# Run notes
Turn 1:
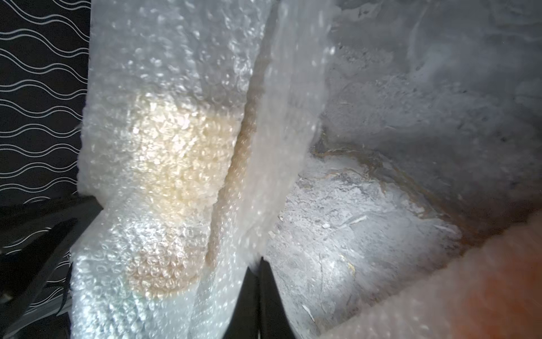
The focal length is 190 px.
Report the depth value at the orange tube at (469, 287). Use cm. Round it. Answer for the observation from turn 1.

11 centimetres

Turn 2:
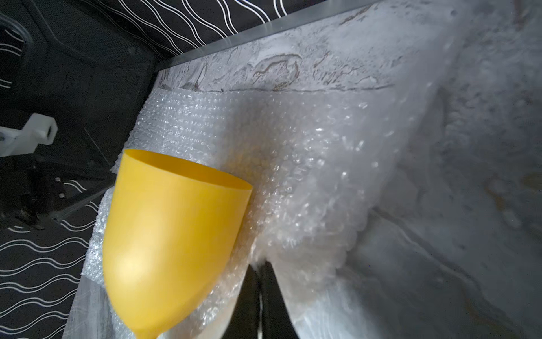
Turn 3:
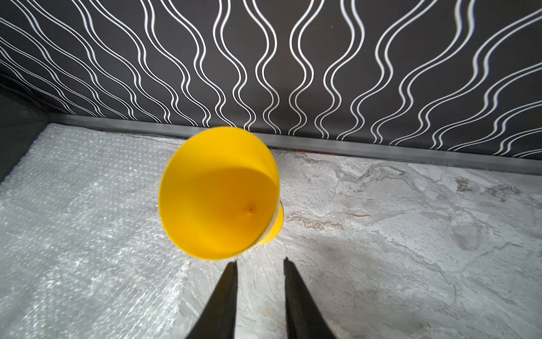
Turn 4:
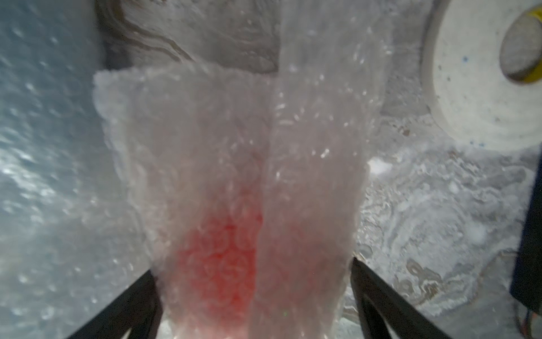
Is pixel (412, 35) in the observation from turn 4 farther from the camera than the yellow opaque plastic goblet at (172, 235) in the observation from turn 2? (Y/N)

Y

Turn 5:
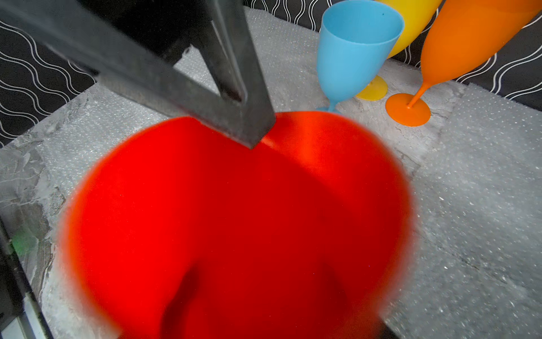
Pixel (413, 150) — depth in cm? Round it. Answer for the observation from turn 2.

9 centimetres

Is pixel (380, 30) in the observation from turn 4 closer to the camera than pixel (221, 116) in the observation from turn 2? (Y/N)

Y

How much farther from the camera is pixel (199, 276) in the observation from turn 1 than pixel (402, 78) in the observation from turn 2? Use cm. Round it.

7 centimetres

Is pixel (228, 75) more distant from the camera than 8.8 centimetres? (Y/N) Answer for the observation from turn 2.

Y

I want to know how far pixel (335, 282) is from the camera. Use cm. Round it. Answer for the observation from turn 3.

24 centimetres

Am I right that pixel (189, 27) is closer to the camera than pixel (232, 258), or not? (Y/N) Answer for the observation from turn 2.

N

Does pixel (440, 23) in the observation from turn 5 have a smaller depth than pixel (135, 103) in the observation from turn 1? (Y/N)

N

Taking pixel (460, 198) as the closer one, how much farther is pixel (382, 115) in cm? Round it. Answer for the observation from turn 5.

8 centimetres

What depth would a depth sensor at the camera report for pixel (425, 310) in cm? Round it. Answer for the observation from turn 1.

12 centimetres

